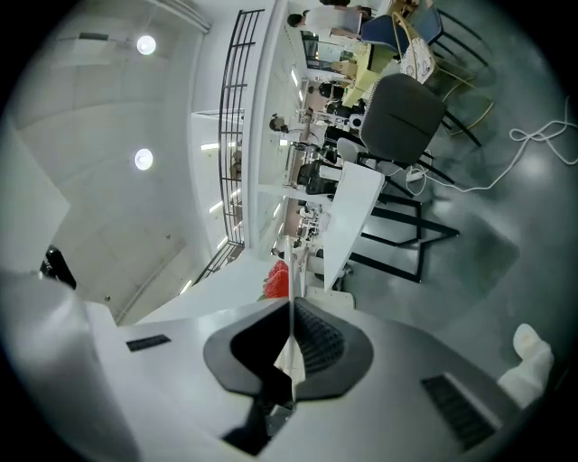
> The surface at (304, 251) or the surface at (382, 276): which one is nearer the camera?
The surface at (382, 276).
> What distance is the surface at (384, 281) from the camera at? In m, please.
1.26 m.
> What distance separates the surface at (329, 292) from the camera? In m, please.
1.77 m.
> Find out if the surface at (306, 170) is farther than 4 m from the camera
No.
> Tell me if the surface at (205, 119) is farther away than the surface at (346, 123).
Yes.
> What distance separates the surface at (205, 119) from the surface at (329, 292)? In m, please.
7.18 m.
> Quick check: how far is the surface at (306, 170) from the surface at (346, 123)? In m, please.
2.20 m.
